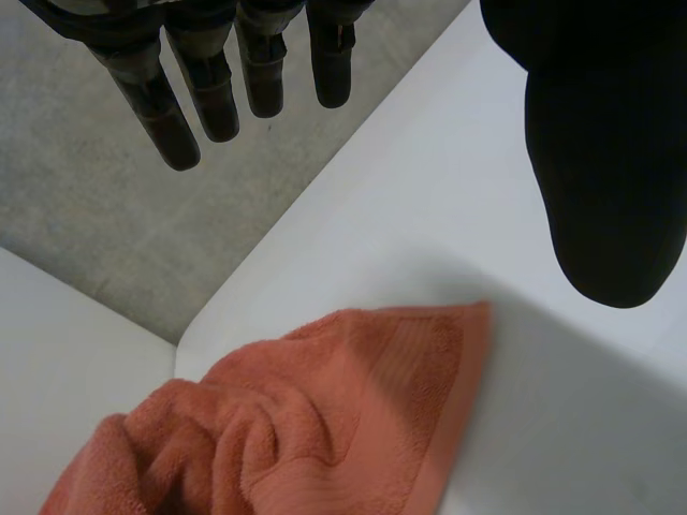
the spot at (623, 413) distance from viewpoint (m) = 0.158
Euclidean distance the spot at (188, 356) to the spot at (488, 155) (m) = 0.464
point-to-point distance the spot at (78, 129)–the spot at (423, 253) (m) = 0.497
